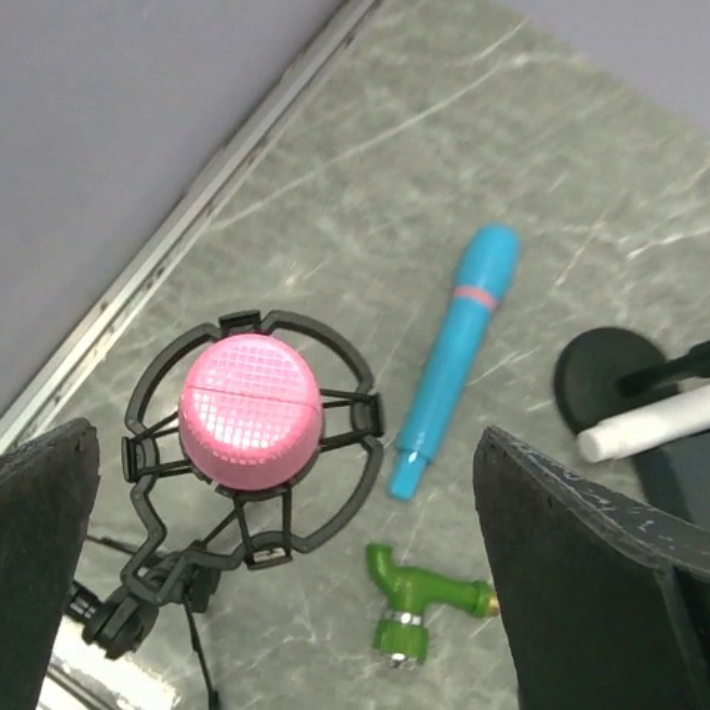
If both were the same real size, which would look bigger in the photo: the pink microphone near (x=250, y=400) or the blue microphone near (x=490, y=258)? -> The pink microphone.
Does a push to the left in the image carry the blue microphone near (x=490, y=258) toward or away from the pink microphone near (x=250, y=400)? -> Toward.
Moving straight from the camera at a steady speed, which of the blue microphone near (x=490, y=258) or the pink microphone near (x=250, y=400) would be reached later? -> The blue microphone.
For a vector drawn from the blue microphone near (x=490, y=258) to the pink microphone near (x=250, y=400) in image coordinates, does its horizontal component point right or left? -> Left.
